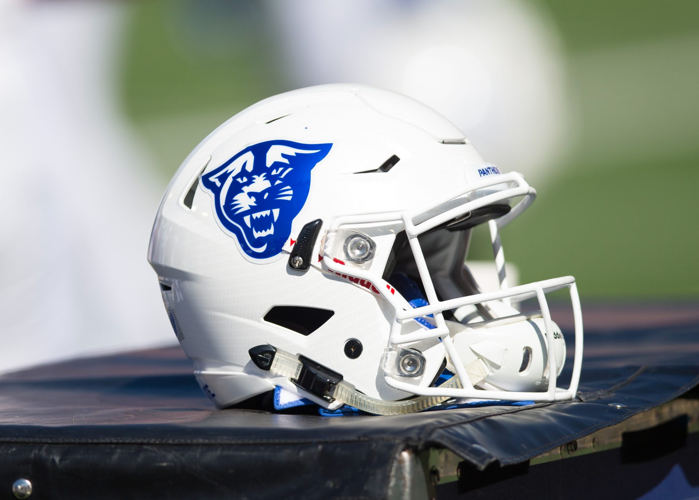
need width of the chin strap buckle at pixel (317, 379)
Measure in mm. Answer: Approximately 24 mm.
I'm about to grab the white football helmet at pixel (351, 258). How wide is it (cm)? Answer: 25.2 cm
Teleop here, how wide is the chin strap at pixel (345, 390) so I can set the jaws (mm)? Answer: About 17 mm.
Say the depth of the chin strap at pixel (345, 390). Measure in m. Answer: It's 0.876 m away.
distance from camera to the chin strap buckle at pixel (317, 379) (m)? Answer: The camera is 0.875 m from the chin strap buckle at pixel (317, 379).
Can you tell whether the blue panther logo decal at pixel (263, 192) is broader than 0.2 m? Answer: No
